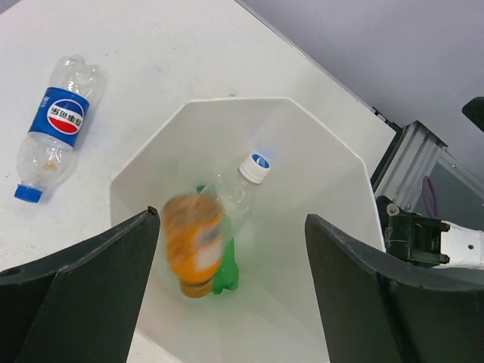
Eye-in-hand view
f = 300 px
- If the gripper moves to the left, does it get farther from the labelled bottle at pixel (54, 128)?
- no
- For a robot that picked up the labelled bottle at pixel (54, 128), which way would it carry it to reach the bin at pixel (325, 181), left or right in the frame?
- right
